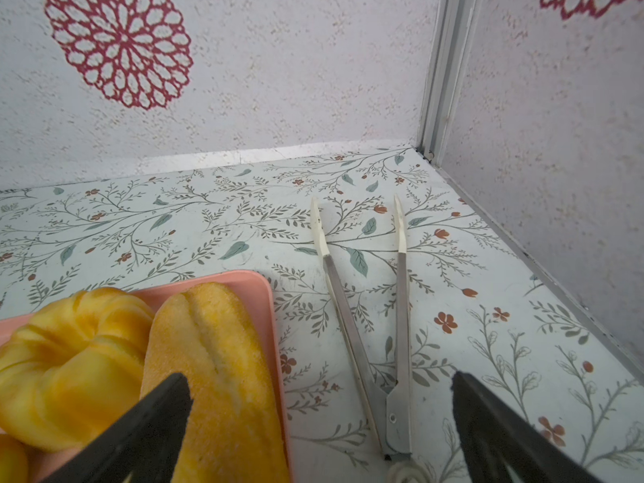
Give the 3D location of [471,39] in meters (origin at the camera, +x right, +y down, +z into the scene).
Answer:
(0.213, -0.269, 0.376)

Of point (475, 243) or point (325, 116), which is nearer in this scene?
point (475, 243)

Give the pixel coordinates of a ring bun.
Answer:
(64, 367)

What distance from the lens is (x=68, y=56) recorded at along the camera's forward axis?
363mm

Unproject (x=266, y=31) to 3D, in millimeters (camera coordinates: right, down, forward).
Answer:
(-78, -279, 375)

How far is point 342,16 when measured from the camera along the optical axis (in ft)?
1.231

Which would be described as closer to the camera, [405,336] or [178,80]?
[405,336]

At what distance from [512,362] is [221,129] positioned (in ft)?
1.546

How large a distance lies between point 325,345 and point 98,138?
480 mm

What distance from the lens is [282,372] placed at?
0.634ft

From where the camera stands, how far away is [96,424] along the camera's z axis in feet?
0.525

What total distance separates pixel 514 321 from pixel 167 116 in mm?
512

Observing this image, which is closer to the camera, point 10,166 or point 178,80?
point 178,80

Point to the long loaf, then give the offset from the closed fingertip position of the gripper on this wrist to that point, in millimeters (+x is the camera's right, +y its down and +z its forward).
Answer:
(215, 376), offset (-55, 18, 48)

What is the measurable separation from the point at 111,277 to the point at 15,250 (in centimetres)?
14.1

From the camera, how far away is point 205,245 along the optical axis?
29.7cm

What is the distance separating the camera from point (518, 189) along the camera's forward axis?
33.6cm

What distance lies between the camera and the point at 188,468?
0.114m

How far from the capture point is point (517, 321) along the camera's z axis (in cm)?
21.3
